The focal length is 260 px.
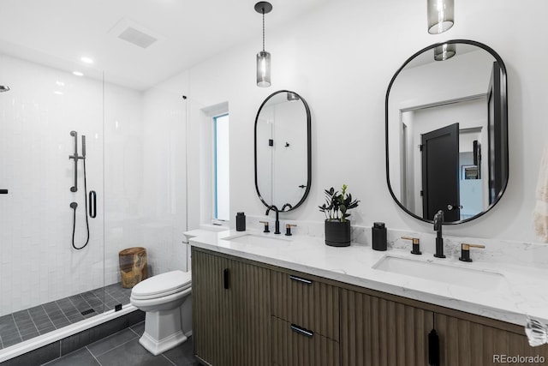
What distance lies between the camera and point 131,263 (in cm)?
292

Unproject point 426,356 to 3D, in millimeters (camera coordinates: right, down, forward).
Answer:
(532, 602, 920)

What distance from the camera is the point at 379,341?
40.4 inches

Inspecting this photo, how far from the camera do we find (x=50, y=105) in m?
2.62

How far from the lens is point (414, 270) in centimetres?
133

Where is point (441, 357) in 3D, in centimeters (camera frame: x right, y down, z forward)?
(57, 59, 90)

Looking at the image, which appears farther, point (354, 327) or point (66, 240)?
point (66, 240)

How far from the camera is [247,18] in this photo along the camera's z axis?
79.5 inches

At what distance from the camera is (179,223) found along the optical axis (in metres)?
2.88

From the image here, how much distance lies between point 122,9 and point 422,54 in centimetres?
203

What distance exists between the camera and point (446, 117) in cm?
139

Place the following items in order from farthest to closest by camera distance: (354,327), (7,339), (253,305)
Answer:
(7,339), (253,305), (354,327)

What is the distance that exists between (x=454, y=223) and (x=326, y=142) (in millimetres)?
877

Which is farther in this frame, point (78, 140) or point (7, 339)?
point (78, 140)

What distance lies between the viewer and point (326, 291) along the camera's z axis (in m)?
1.17

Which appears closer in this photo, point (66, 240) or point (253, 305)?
point (253, 305)

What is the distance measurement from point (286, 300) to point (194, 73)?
2.46m

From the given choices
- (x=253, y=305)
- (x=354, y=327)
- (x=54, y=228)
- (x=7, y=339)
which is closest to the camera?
(x=354, y=327)

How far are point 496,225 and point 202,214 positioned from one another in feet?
7.68

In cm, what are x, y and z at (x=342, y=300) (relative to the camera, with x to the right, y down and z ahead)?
(29, 50, 113)

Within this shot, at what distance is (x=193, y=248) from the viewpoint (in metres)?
1.82

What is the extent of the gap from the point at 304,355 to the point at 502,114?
1466mm

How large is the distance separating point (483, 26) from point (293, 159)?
4.18ft
